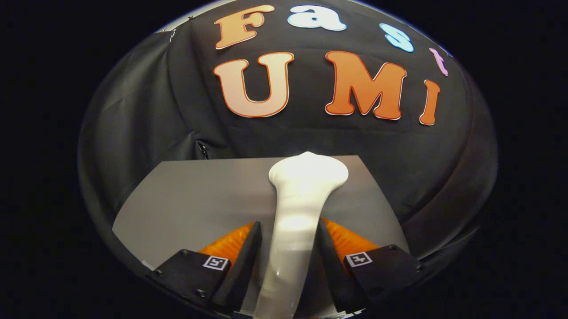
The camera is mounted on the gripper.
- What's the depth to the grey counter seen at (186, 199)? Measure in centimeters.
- 18.8 cm.
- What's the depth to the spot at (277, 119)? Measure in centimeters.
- 58.6 cm.
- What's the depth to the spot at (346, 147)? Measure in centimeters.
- 61.5 cm.
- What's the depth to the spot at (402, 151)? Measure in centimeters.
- 56.8 cm.
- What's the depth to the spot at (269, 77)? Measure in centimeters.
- 46.2 cm.
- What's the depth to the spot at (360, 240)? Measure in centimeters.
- 9.0 cm.
